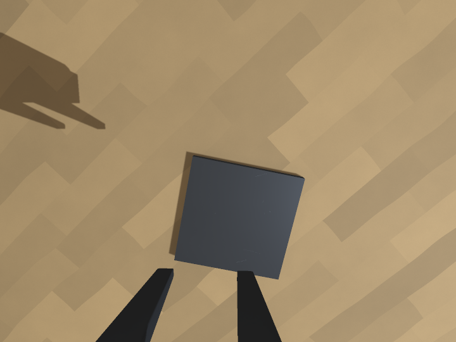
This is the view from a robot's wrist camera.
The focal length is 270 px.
### fingertips—the tile distance? (Unit: inches) Number only.
4.7

### Across and up/down, how far is the spot at <30, 287> from where the TCP is pointing? (Unit: inches)
left by 6.8 and down by 3.6

### Is the gap between the fingertips and the spot at <295, 165> smaller than 10 inches?
yes

### What is the depth gap between the gripper fingertips and the spot at <49, 20>, along the approach direction only? (Unit: inches) Number only.
4.8

### How far to the left or right of where the gripper is pointing is the spot at <49, 20>? (Unit: inches)
left by 5.0

### How far away from the viewer does the spot at <30, 287> sit? (Unit: inches) Number only.
9.7

